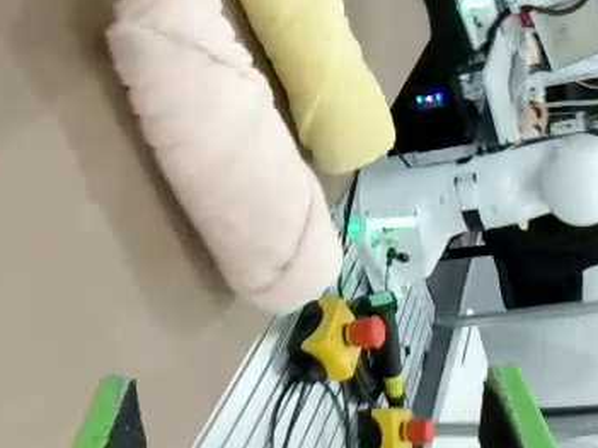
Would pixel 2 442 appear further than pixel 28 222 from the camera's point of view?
No

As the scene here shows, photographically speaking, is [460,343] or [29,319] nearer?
[29,319]

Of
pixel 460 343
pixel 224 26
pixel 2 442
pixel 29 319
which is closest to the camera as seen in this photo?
pixel 2 442

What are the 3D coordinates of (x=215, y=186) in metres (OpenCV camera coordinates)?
(-0.047, -0.021, 0.343)

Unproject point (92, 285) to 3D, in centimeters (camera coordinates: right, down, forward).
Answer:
(-10.8, 3.2, 31.1)

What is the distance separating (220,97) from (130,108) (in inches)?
2.45

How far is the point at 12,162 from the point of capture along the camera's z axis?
10.85 inches

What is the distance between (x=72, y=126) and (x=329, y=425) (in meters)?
0.59

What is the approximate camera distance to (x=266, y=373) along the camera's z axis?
677mm

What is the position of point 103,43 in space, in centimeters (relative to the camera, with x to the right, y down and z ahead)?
(-11.4, -10.5, 33.8)

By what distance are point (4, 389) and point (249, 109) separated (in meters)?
0.20

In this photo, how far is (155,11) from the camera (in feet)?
1.01

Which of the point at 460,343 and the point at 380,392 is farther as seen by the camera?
the point at 460,343

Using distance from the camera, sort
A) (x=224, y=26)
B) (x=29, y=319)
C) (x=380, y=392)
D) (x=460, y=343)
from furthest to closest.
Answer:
(x=460, y=343), (x=380, y=392), (x=224, y=26), (x=29, y=319)

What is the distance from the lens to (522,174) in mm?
843

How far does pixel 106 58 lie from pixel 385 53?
1.565 ft

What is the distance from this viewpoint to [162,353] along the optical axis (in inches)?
13.70

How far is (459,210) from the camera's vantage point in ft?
2.90

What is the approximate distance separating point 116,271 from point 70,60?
0.389ft

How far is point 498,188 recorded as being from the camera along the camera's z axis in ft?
2.79

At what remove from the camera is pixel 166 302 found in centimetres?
35.7

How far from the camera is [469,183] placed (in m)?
0.87

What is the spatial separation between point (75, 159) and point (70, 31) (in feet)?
0.24
